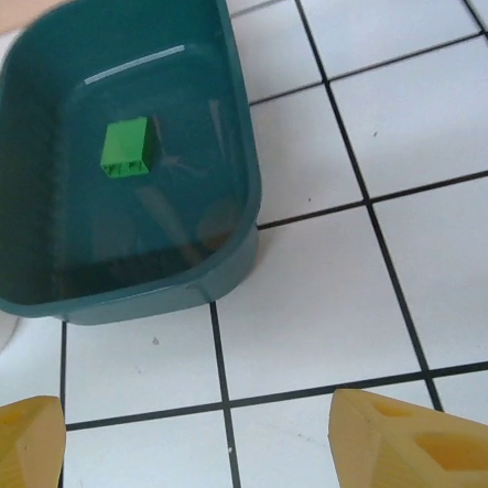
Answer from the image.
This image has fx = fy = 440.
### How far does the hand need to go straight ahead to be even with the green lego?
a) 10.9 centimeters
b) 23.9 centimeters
b

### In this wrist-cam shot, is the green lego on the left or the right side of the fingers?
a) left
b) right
a

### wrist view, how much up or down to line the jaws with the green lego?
0.5 centimeters up

